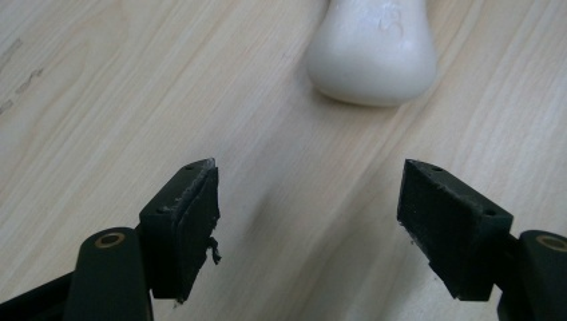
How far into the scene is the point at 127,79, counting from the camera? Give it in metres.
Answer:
0.153
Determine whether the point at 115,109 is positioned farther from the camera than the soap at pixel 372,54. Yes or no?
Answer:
yes
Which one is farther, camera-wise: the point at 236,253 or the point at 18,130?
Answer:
point at 18,130
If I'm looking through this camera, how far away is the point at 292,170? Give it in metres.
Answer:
0.129
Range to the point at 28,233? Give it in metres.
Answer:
0.139
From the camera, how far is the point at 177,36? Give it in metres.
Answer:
0.156
